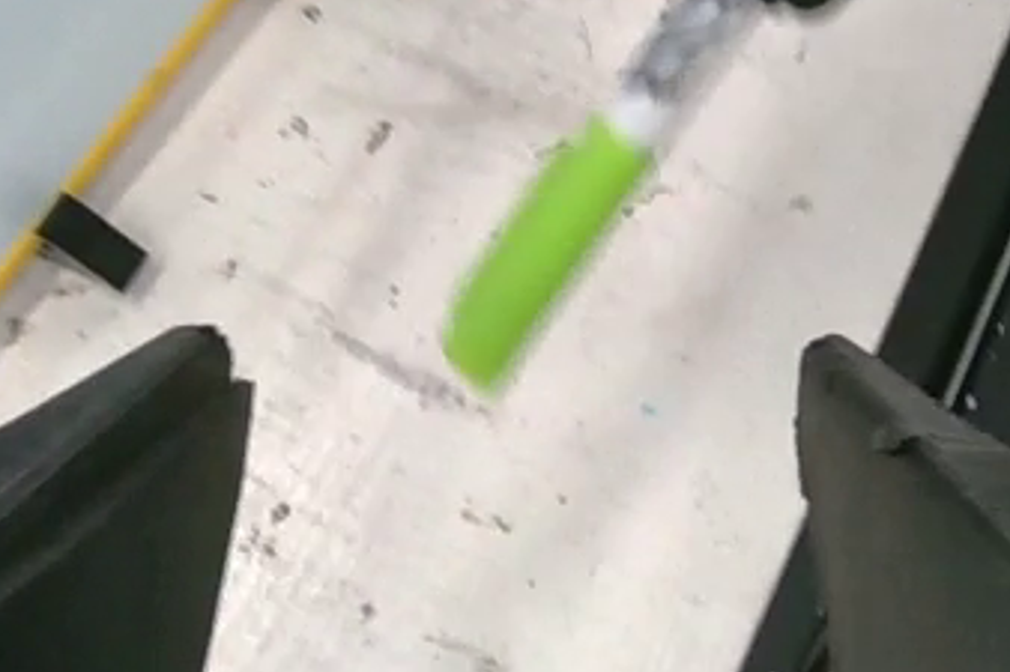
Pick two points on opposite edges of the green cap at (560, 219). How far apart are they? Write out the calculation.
Physical span ≈ 4.2 cm
Opposite edges: (457, 370), (620, 133)
Apparent span = sqrt((620 - 457)^2 + (370 - 133)^2) = 288 px
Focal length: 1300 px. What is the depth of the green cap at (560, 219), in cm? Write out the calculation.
Depth = focal length * physical span / apparent span = 1300 * 4.2 / 288 = 19.0 cm
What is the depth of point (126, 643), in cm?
11.0
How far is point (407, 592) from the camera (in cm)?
33.9
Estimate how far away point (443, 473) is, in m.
0.35
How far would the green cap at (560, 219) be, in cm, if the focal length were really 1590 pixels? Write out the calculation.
Depth = focal length * physical span / apparent span = 1590 * 4.2 / 288 = 23.2 cm
